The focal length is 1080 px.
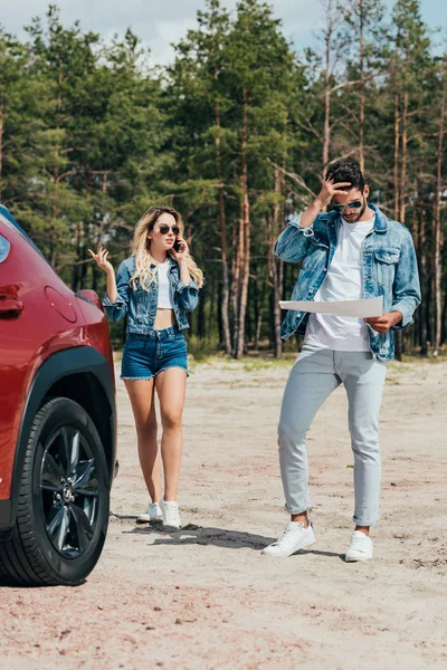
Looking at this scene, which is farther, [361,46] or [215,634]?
[361,46]

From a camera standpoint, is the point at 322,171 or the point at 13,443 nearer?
the point at 13,443

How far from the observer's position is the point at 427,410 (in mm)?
16688

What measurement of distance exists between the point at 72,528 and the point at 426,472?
18.3ft

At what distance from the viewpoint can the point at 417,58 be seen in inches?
1774

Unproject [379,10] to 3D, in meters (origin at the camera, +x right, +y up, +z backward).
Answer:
(5.78, 12.04, -40.12)

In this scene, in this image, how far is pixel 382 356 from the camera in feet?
20.2

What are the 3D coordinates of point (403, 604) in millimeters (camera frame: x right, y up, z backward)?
(849, -1269, -5086)

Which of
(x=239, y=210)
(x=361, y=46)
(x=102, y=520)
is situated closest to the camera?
(x=102, y=520)

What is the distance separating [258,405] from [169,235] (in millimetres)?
10927

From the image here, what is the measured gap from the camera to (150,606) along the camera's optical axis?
4.77 m

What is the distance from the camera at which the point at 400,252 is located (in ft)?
20.6

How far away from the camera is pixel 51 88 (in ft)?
167

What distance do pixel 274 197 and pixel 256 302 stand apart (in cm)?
2477

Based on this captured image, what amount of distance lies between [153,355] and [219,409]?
10.2m

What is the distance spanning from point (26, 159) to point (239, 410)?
31.6 m

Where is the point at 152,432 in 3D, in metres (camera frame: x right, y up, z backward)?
(-0.49, -0.68, -7.49)

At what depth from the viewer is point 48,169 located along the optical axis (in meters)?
51.9

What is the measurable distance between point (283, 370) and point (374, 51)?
15902 mm

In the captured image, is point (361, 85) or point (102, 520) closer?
point (102, 520)

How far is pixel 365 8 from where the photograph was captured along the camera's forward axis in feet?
129

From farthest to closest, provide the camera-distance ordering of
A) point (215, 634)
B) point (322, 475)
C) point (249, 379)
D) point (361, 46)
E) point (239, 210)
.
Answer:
point (239, 210) > point (361, 46) > point (249, 379) > point (322, 475) > point (215, 634)

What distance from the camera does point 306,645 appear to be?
14.0ft
